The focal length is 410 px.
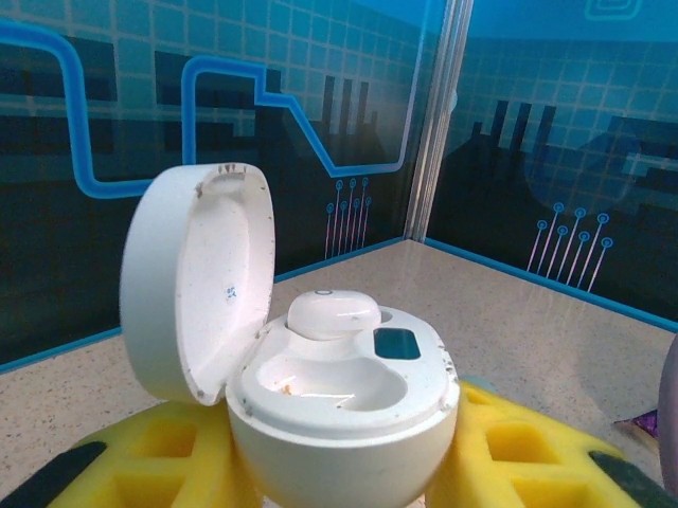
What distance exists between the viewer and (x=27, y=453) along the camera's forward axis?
0.981 ft

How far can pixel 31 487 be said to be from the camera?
52 millimetres

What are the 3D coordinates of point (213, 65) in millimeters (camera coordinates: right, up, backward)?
(-145, 219, -475)

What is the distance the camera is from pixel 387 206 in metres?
0.857

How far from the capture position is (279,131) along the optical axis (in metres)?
0.581

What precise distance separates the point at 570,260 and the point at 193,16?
28.29 inches

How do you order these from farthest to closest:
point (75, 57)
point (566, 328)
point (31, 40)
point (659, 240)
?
point (659, 240) > point (566, 328) > point (75, 57) > point (31, 40)

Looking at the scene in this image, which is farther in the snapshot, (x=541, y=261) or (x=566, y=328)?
(x=541, y=261)

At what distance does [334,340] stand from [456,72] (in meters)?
0.858

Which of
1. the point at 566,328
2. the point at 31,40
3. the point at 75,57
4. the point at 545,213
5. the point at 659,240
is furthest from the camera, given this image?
the point at 545,213

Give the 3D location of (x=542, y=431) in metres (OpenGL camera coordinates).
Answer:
(0.033, -0.028, -0.065)

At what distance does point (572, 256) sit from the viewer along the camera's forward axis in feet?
2.473

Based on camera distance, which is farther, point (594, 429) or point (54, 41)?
point (594, 429)

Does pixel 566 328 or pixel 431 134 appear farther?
pixel 431 134

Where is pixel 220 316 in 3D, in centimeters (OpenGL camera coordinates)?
(-2.4, -1.3, -8.5)

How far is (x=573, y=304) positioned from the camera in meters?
0.671

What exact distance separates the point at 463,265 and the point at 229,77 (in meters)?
0.520

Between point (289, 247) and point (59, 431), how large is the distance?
1.333 ft

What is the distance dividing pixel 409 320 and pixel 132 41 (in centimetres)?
44.4

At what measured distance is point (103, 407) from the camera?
0.348m

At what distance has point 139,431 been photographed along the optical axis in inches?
2.53

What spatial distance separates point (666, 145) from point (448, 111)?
37.3 cm

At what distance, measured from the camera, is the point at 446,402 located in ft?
0.206
